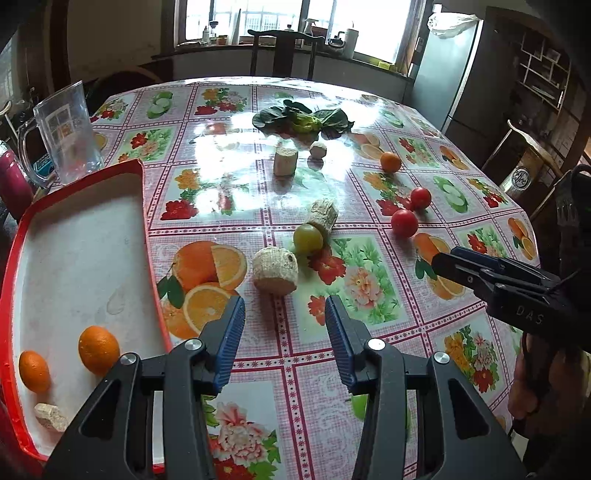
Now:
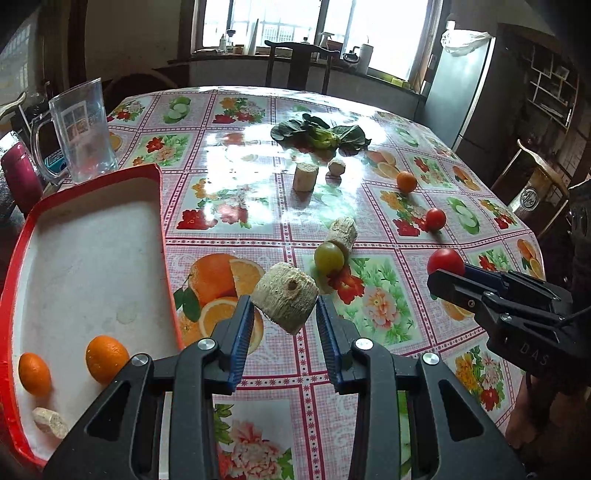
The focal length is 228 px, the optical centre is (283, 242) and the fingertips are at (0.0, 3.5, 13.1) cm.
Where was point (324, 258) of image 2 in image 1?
[303, 239]
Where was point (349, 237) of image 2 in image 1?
[328, 218]
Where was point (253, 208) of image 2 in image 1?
[234, 195]
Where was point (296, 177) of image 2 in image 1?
[275, 162]
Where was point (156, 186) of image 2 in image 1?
[139, 181]
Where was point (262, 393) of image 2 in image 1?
[245, 375]
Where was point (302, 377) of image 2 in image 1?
[284, 358]
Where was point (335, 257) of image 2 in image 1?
[314, 238]
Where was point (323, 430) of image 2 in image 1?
[306, 412]
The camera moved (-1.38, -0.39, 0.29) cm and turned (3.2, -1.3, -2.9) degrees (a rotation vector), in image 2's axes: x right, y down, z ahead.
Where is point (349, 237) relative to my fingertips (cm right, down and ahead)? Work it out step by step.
Match in image 1: (328, 218)
Lens distortion: too large to triangulate
Estimated depth ≈ 20.3 cm
Right of the camera = (x − centre x) × depth / focal length = (349 − 283) × 20.3 / 228 = 5.9 cm
Down from the camera = (y − centre y) × depth / focal length = (237 − 242) × 20.3 / 228 = -0.4 cm
Offset = (right, down, depth) − fingertips = (5.9, -0.4, 20.3) − (0.0, 3.5, 13.1) = (5.9, -3.9, 7.2) cm
Would closing now pinch that exact spot? no
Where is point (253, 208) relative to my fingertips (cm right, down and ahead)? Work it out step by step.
Match in image 1: (234, 195)
Lens distortion: too large to triangulate
Estimated depth ≈ 24.3 cm
Right of the camera = (x − centre x) × depth / focal length = (253 − 283) × 24.3 / 228 = -3.2 cm
Down from the camera = (y − centre y) × depth / focal length = (208 − 242) × 24.3 / 228 = -3.6 cm
Offset = (right, down, depth) − fingertips = (-3.2, -3.6, 24.3) − (0.0, 3.5, 13.1) = (-3.2, -7.1, 11.2) cm
Would closing now pinch that exact spot? no
